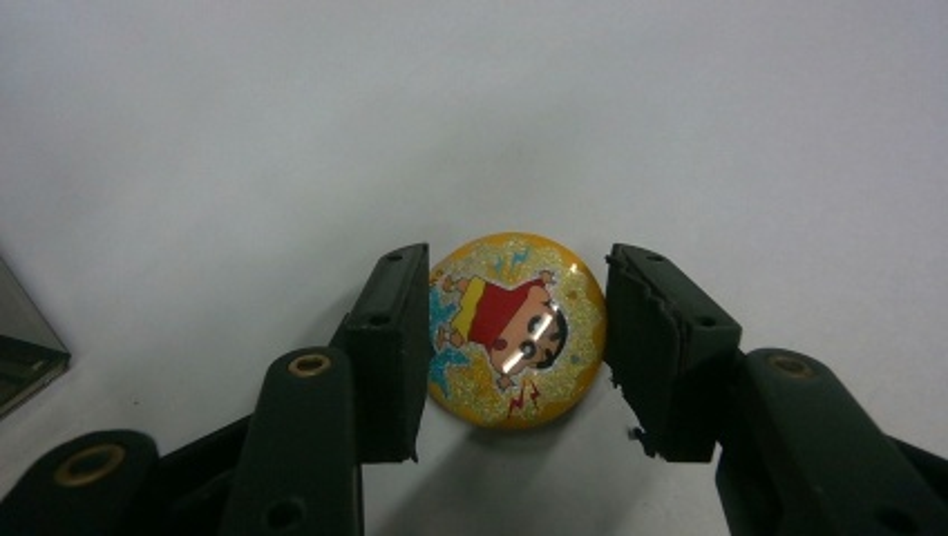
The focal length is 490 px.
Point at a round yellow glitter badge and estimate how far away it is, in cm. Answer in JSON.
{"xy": [517, 307], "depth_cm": 9.4}
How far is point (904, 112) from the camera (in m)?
0.15
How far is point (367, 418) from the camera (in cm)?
7.2
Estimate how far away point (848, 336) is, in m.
0.12
